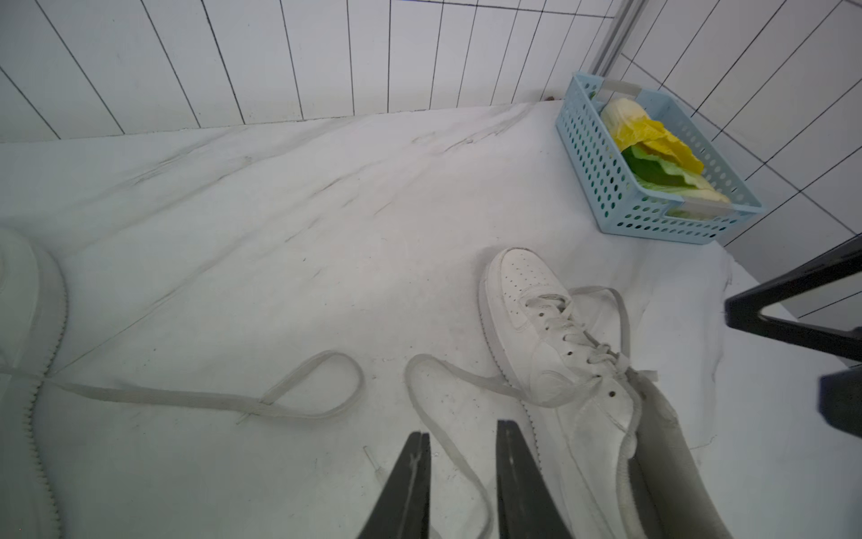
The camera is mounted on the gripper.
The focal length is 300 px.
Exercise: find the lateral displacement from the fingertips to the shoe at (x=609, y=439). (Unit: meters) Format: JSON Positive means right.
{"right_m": 0.097}
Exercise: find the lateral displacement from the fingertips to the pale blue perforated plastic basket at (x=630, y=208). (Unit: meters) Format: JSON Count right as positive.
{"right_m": 0.229}
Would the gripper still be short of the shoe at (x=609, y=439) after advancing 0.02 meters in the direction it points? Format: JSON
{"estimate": true}
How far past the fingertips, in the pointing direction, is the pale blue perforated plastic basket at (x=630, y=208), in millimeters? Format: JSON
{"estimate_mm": 307}
